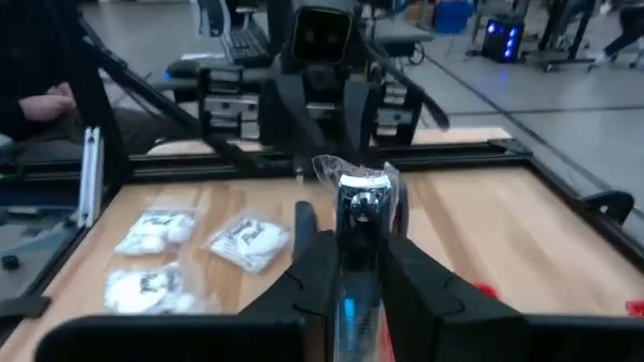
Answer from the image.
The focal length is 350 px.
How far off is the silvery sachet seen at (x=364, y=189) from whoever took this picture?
Its depth is about 9.9 cm.
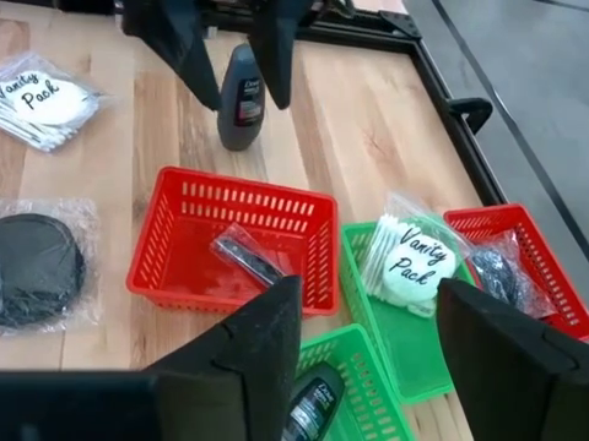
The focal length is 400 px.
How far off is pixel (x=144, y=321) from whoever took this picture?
Its depth is about 32.5 cm.
